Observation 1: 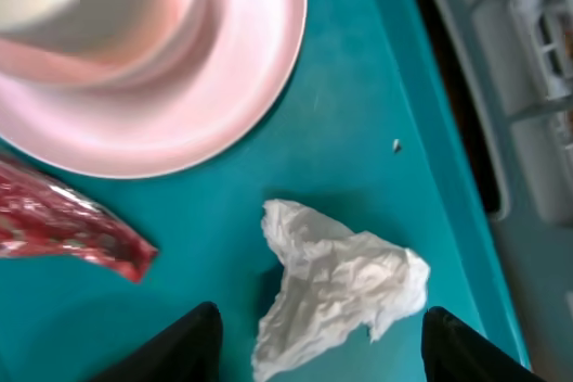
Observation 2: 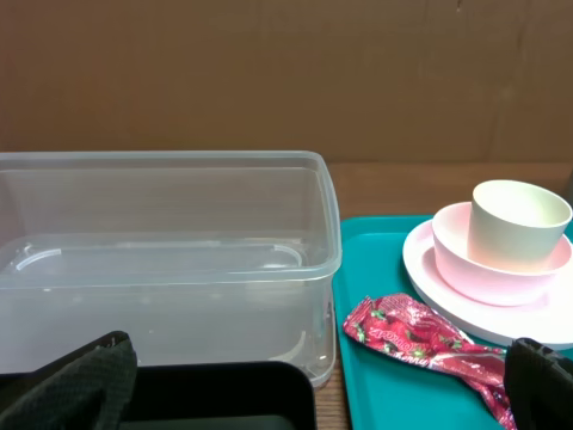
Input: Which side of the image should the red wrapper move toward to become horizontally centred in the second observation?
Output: left
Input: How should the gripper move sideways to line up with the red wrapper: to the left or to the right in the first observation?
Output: left
